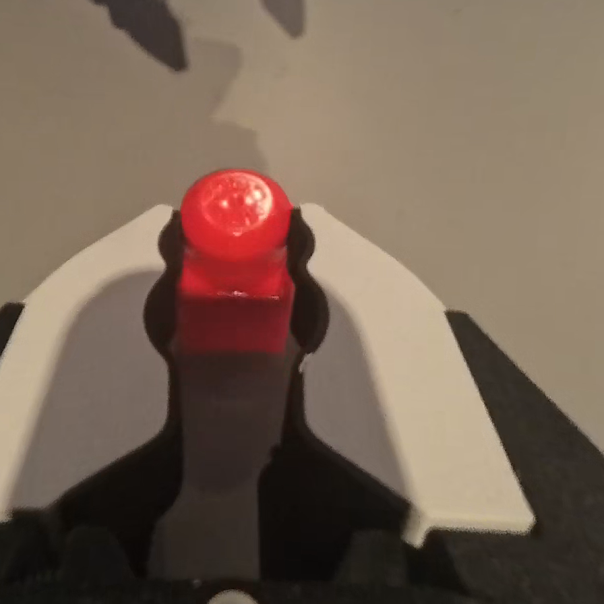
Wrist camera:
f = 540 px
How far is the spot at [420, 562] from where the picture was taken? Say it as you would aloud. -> sixty-nine millimetres
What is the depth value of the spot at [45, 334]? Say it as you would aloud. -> eighty-three millimetres
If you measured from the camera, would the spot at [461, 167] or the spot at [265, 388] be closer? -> the spot at [265, 388]
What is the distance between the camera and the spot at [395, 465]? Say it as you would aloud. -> seventy-two millimetres
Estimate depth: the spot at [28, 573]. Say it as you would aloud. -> sixty-one millimetres
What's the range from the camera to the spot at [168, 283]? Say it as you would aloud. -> one hundred two millimetres
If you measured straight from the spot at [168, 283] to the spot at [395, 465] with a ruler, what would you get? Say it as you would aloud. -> fifty-three millimetres
